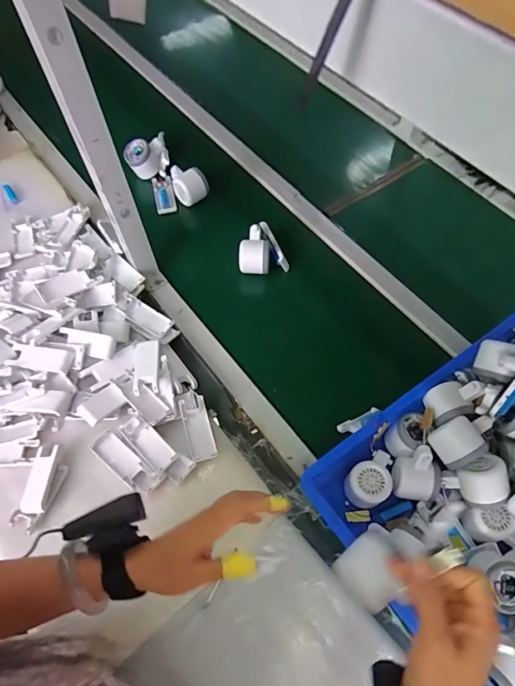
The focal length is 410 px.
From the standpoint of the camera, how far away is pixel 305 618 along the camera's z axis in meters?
0.478

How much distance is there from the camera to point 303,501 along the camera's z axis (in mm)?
559

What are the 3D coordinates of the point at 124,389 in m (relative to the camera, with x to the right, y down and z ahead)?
(-0.204, 0.078, 0.624)

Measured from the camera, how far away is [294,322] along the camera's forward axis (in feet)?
2.676

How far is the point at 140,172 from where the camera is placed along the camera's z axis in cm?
90.2

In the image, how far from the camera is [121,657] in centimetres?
45.1

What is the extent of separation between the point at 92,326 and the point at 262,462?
0.364 metres

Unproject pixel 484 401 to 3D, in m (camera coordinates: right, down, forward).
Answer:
(0.310, 0.085, 0.541)

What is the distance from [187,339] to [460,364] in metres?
0.442

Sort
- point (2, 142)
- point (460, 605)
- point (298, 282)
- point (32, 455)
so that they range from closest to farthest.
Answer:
point (460, 605)
point (32, 455)
point (298, 282)
point (2, 142)

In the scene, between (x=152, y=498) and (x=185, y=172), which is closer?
(x=152, y=498)

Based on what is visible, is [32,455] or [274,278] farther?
[274,278]

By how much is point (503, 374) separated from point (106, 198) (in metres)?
0.622

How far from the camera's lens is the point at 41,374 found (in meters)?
0.622

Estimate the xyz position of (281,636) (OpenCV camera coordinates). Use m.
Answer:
(0.031, 0.383, 0.472)

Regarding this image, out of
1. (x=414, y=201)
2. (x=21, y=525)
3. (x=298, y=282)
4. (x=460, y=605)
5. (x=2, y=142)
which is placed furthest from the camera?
(x=2, y=142)

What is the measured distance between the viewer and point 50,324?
2.192 feet

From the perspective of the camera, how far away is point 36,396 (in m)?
0.608

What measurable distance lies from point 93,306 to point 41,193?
1.125 feet

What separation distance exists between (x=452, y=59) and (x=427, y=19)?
1.8 centimetres

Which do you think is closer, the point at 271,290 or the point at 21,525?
the point at 21,525

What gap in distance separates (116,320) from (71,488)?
286mm

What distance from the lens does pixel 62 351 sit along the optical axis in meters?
0.641
